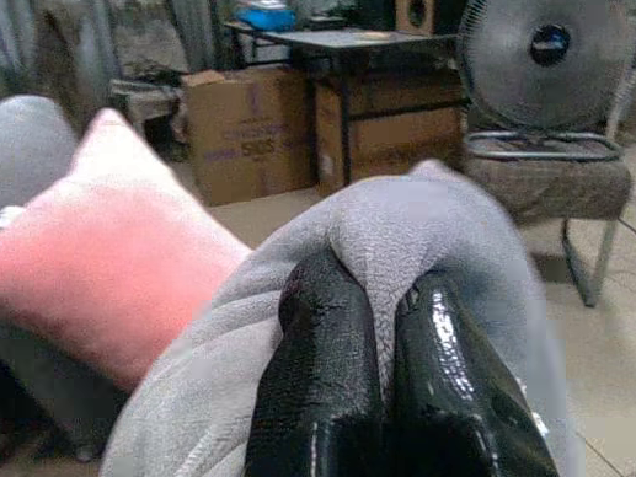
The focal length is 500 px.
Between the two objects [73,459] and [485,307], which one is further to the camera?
[73,459]

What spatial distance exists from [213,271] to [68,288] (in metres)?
0.157

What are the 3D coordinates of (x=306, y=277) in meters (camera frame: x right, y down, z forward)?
(-0.002, 0.006, 0.080)

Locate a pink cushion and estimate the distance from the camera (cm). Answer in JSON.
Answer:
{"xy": [84, 253], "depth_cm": 49.8}

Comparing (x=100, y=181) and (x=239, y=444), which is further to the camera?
(x=100, y=181)

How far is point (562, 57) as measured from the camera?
1250 millimetres

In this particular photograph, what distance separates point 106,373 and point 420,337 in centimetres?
50.7

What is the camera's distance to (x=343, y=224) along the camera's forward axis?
8.5 cm

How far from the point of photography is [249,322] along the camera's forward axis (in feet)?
0.356

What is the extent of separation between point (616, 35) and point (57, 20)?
1402 mm

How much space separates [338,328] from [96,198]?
0.528 metres

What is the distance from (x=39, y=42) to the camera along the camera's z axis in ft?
4.225

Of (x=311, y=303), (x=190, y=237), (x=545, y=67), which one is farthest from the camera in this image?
(x=545, y=67)

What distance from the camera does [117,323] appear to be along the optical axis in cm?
49.3

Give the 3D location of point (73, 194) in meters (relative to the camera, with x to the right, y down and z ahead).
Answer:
(-0.252, -0.045, 0.523)

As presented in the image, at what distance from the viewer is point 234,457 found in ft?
0.262

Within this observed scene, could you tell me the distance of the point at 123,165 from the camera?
591 millimetres

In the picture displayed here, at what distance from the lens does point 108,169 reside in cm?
57.3
